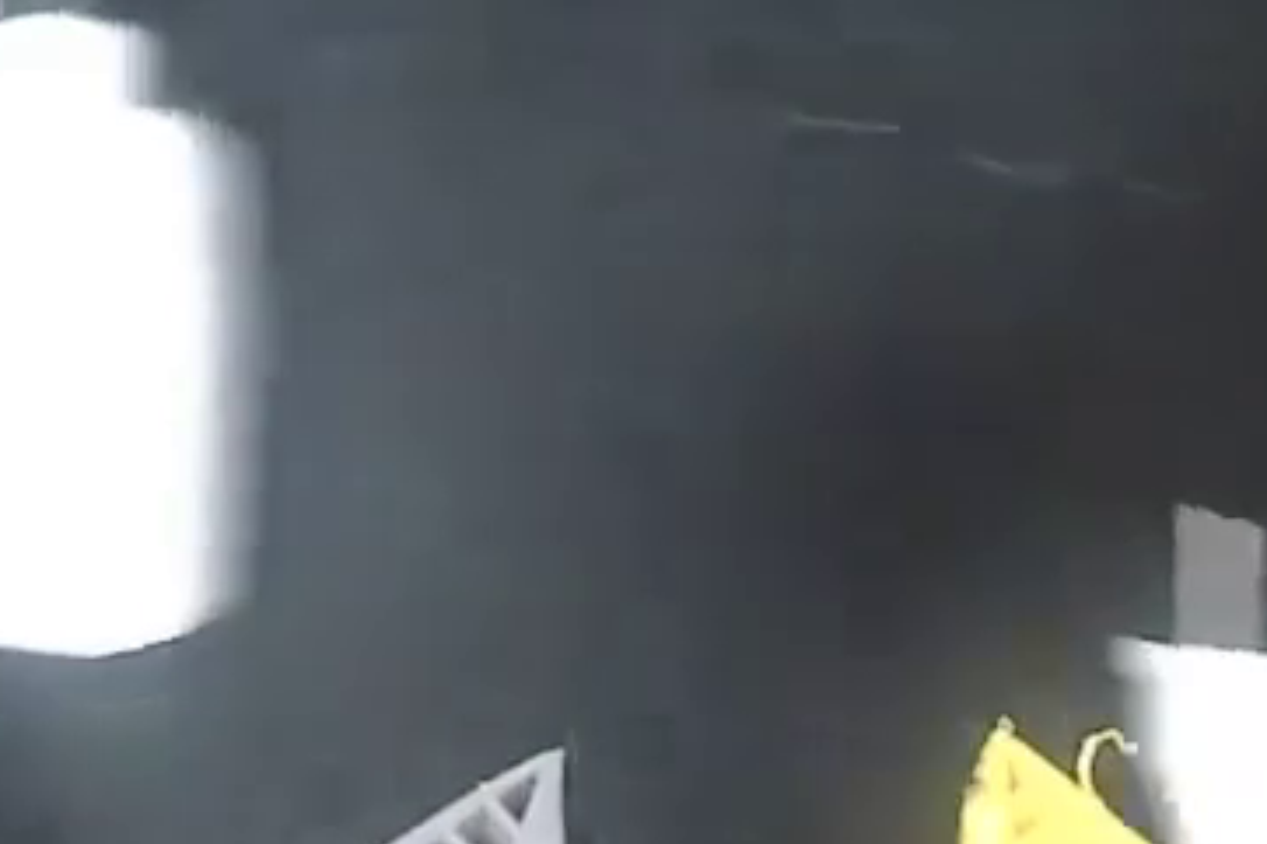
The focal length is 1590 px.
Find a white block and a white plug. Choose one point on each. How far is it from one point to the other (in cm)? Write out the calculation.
White block: at (22, 327), depth ≈ 16.3 cm
White plug: at (1261, 702), depth ≈ 17.6 cm
Difference in the image plane ≈ 13.6 cm
Depth difference = 17.6 - 16.3 = 1.3 cm
Total distance = √(difference in the image plane² + depth difference²) = √(13.6² + 1.3²) = 13.7 cm
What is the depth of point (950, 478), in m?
0.17
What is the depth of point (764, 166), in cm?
16.3
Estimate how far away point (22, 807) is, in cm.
17.2
